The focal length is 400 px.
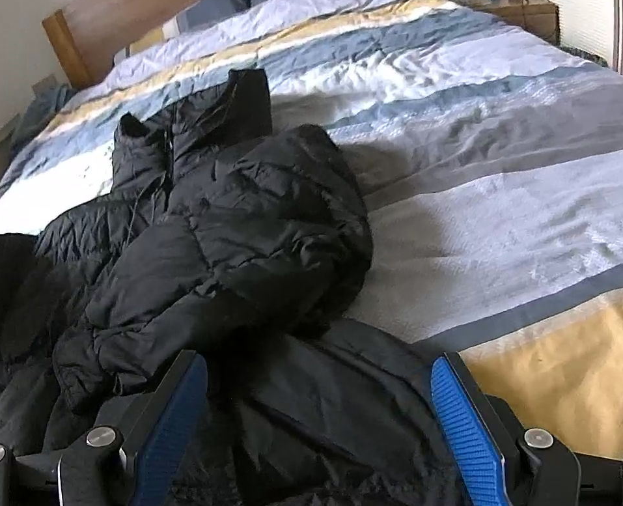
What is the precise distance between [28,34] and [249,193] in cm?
211.7

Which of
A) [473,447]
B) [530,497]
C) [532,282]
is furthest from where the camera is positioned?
[532,282]

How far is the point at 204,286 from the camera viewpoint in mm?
299

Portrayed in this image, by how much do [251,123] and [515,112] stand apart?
0.402 m

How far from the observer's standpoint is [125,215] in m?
0.516

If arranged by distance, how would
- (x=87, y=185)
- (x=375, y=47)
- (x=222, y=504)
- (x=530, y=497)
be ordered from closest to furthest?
1. (x=530, y=497)
2. (x=222, y=504)
3. (x=87, y=185)
4. (x=375, y=47)

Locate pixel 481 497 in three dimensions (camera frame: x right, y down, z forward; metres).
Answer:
(0.036, 0.052, 0.069)

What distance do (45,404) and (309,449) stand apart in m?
0.240

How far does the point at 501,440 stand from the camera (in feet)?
0.235

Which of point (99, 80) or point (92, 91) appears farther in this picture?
point (99, 80)

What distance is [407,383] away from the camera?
248 millimetres

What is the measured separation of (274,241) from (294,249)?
18 millimetres

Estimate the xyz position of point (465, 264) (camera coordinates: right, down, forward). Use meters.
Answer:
(0.141, 0.011, 0.350)

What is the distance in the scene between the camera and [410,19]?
41.19 inches

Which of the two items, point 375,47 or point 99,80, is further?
point 99,80

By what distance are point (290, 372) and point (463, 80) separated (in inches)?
23.97

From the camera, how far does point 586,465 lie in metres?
0.065

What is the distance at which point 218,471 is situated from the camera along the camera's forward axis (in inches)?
8.63

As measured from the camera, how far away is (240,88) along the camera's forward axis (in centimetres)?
59.8

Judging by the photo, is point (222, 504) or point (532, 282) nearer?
point (222, 504)

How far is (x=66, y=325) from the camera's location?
1.210ft

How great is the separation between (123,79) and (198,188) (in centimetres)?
126.4

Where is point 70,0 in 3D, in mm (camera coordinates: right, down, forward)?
(-1203, -1251, 1429)
